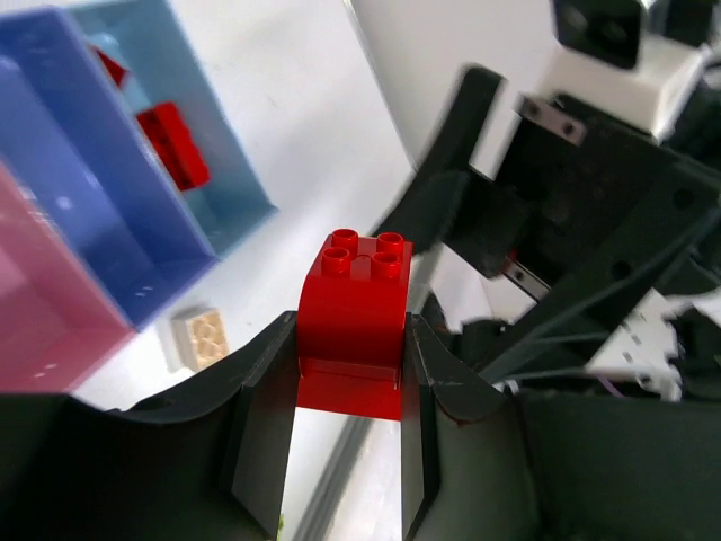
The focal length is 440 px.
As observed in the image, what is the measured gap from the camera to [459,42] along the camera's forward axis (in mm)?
638

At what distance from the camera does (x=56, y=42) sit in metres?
0.245

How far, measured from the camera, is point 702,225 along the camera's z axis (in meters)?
0.161

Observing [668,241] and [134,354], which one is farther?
[134,354]

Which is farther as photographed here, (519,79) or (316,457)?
(519,79)

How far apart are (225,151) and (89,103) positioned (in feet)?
0.320

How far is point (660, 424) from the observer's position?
33 mm

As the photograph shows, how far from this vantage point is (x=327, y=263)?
0.137m

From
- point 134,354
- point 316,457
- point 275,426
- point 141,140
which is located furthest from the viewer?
point 316,457

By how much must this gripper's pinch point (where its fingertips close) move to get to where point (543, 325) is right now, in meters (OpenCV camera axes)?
(0.080, 0.004, 0.029)

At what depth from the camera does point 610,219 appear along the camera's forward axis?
19.6cm

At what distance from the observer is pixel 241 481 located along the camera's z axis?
0.078m

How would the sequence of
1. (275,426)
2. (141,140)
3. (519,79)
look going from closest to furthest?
1. (275,426)
2. (141,140)
3. (519,79)

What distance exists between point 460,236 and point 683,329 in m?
0.378

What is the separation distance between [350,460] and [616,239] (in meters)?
0.447

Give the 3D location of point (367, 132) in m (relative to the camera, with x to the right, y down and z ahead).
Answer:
(0.010, -0.201, 0.624)

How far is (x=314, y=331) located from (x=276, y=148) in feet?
1.236

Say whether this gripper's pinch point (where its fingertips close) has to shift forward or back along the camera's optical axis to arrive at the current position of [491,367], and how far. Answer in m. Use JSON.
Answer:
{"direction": "forward", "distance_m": 0.035}

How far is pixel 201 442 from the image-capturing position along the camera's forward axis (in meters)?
0.060

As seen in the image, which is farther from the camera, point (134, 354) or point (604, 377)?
point (604, 377)

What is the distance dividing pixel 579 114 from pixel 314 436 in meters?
0.410

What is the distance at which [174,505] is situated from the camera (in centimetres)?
5.9

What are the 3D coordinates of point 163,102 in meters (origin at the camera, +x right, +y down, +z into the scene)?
(-0.151, -0.132, 0.337)

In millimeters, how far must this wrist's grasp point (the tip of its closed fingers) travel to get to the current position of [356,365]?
20

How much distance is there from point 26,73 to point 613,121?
1.098 ft

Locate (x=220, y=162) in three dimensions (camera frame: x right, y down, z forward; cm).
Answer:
(-11.1, -8.9, 35.0)

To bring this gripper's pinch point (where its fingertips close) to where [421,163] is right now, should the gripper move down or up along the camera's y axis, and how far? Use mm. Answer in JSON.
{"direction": "up", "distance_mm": 74}
